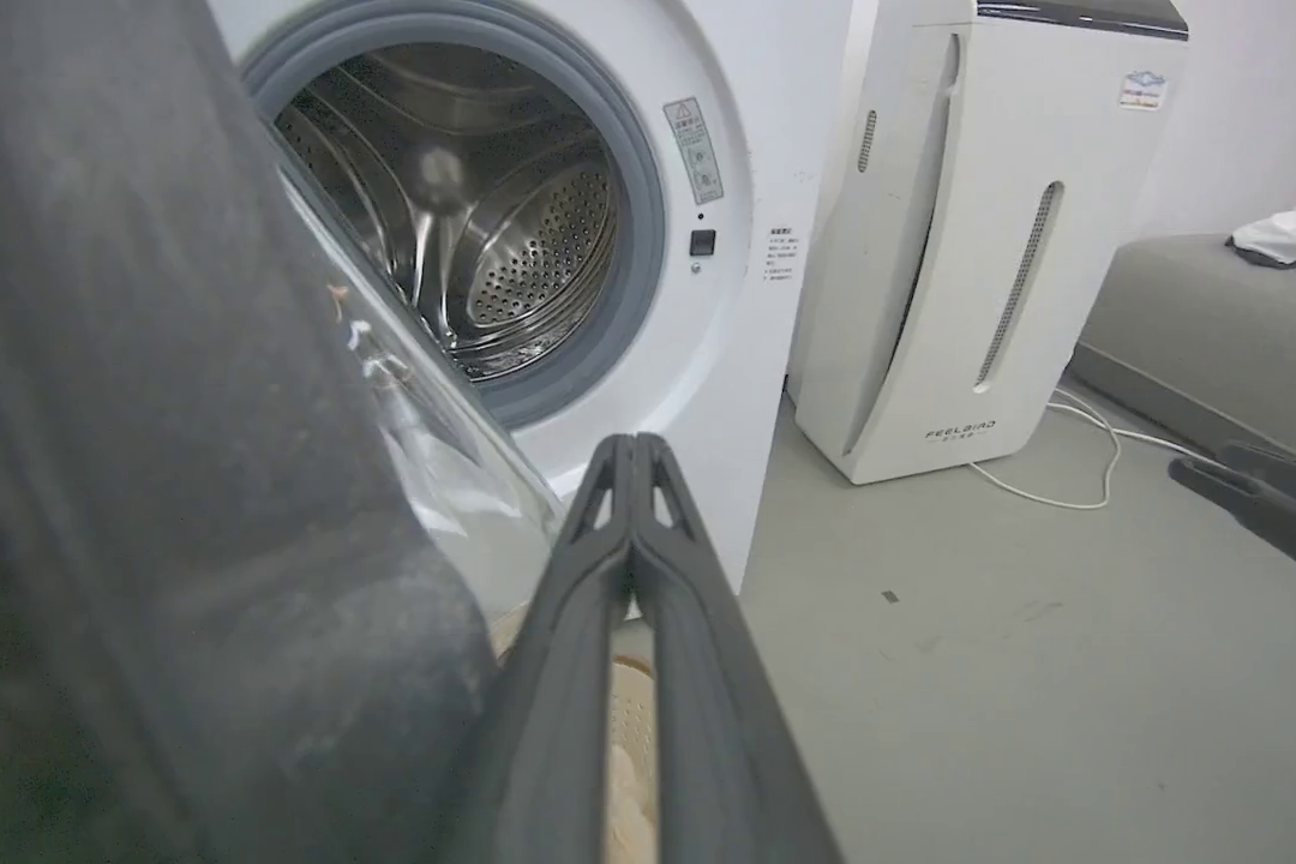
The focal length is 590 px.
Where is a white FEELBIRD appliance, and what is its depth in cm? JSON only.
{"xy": [1015, 103], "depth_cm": 67.4}
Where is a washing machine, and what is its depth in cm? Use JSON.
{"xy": [562, 148], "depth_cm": 73.5}
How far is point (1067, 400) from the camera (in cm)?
127.7
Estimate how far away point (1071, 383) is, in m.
1.350
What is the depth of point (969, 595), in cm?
80.7
